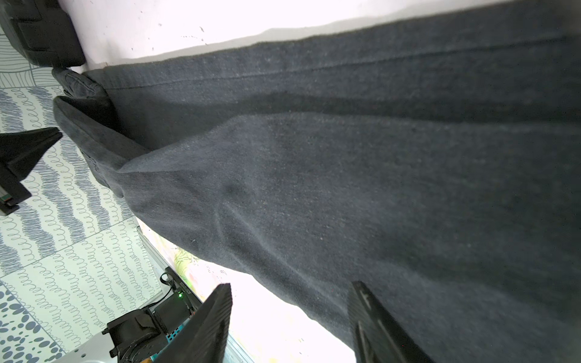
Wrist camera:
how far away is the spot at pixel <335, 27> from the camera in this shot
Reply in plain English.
It's about 86 millimeters away.
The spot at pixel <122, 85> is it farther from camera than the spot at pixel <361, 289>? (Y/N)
Y.
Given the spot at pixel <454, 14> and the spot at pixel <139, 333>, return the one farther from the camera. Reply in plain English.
The spot at pixel <139, 333> sits farther back.
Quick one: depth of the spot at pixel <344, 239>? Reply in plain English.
I'd estimate 120 millimeters.
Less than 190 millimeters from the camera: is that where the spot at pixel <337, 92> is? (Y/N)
Y.
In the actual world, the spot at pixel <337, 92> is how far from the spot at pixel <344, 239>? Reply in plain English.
I get 76 millimeters.
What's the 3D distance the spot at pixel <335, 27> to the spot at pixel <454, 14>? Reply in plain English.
Around 40 millimeters, point to point.
